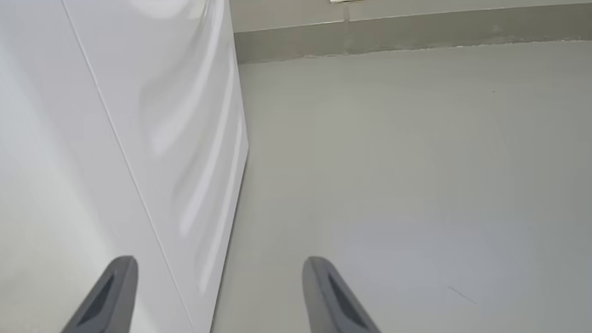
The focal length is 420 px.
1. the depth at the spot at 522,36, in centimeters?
89.2cm.
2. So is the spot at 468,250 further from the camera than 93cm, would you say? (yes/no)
No.
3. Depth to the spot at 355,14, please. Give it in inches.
35.3in.
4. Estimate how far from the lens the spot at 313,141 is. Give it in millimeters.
721mm.
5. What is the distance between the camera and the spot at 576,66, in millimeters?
827mm.
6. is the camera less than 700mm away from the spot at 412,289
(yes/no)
Yes.
